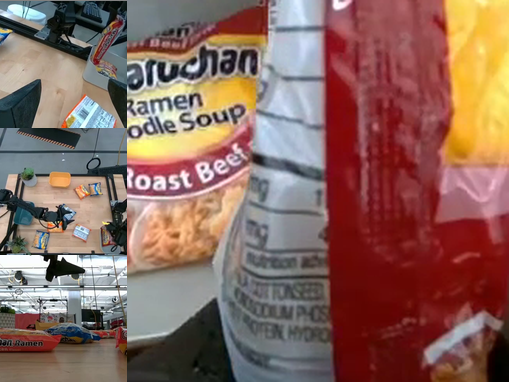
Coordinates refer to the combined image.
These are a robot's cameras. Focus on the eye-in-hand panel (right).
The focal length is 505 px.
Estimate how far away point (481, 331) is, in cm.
6.2
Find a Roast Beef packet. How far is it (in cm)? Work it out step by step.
Location: (161, 137)
Endpoints: (132, 43), (180, 266)
Apparent size = sqrt((180 - 132)**2 + (266 - 43)**2) = 228 px
True size ~ 10.4 cm
Distance = focal length * true size / apparent size = 505 * 10.4 / 228 = 23.0 cm
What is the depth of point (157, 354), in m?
0.063
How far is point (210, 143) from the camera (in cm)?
21.9
